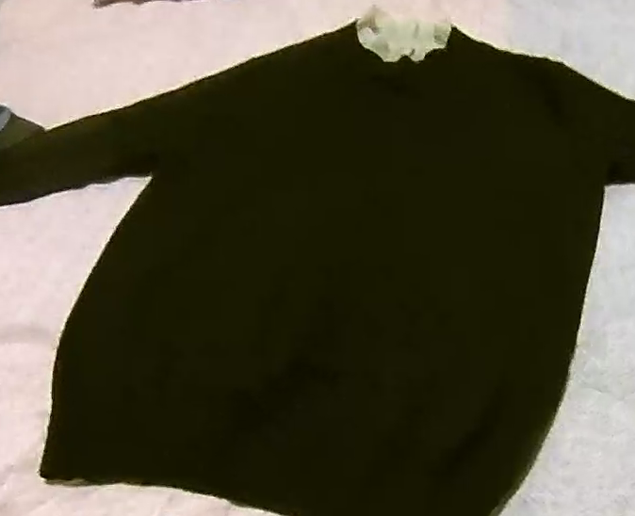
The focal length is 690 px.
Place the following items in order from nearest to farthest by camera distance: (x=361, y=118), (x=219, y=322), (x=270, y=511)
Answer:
(x=270, y=511), (x=219, y=322), (x=361, y=118)

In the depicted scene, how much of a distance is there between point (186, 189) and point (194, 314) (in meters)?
0.162

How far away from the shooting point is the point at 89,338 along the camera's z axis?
574 mm

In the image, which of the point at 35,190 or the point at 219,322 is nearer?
the point at 219,322

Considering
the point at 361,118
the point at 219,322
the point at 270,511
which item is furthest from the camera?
the point at 361,118

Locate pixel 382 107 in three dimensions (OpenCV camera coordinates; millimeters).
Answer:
(66, -156, 707)

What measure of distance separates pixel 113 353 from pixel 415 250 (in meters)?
0.264

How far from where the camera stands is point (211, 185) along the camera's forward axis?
677 mm

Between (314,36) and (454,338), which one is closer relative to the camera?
(454,338)

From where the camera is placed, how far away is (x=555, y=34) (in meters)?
0.765

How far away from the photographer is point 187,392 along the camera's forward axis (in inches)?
20.58

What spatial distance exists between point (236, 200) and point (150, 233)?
0.087 metres

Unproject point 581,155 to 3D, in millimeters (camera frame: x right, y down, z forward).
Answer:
(241, -101, 611)

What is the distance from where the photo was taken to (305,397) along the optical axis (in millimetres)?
504

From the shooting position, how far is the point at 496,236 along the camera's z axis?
56.7cm

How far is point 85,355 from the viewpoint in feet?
1.847

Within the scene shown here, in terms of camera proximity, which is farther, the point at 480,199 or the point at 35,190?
the point at 35,190

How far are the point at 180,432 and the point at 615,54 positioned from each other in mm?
613

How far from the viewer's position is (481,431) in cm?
46.0

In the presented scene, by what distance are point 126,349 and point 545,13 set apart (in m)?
0.625

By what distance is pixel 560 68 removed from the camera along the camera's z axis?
0.699 meters

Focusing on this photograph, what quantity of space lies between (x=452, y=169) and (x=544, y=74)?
178mm

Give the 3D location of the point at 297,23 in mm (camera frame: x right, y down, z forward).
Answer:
(-27, -307, 872)
